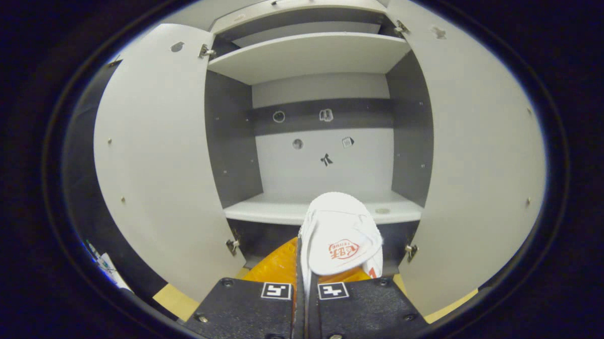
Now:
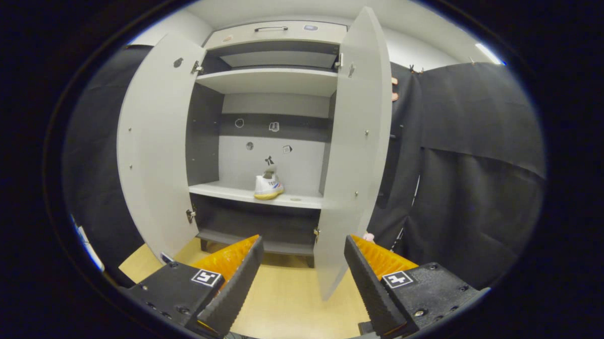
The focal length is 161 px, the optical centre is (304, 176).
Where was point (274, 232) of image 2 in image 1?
hidden
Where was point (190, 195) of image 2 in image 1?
[228, 221]
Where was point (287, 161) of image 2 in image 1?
[350, 157]
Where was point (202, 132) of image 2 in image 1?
[231, 133]
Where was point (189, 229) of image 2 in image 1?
[233, 262]
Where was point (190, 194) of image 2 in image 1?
[228, 220]
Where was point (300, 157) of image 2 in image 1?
[366, 151]
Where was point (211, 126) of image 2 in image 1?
[242, 125]
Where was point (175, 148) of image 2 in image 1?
[193, 160]
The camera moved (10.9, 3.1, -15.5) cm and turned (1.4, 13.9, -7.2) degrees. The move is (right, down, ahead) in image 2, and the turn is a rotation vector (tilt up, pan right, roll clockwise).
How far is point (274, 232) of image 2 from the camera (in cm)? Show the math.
Match in image 1: hidden, so can't triangulate
Estimated depth ≈ 60.3 cm
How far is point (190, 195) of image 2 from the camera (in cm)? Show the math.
Match in image 1: (228, 221)
Lens distortion: too large to triangulate
Estimated depth ≈ 47.1 cm
